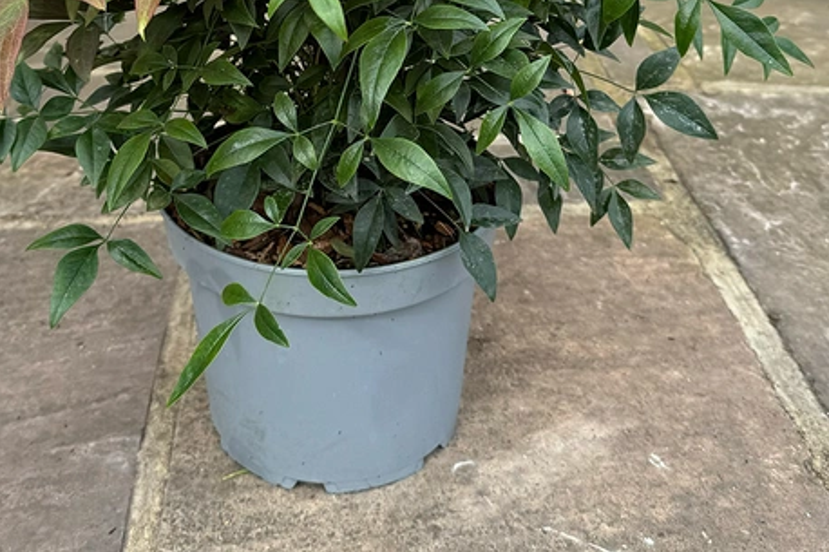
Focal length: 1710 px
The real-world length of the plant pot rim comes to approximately 0.23 meters.
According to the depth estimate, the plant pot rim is 1.19 meters from the camera.
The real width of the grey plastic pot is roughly 0.20 meters.
